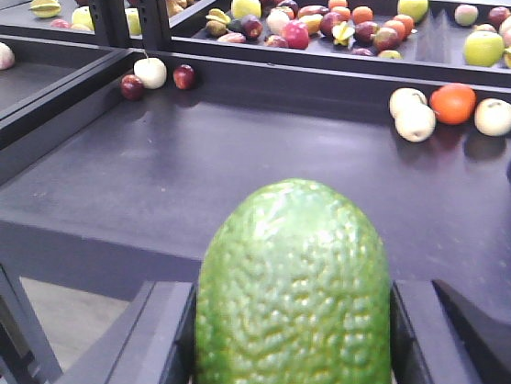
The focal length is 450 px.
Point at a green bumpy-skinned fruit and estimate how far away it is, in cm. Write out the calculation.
Location: (292, 310)
Opposite edges: (197, 303), (388, 303)
Span in pixels = 388 - 197 = 191 px
Physical span ≈ 4.7 cm
Distance from the camera = focal length × physical span / span in pixels = 450 × 4.7 / 191 = 11.1 cm
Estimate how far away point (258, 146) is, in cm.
99.1
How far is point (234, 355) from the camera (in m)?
0.099
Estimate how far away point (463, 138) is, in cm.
103.0
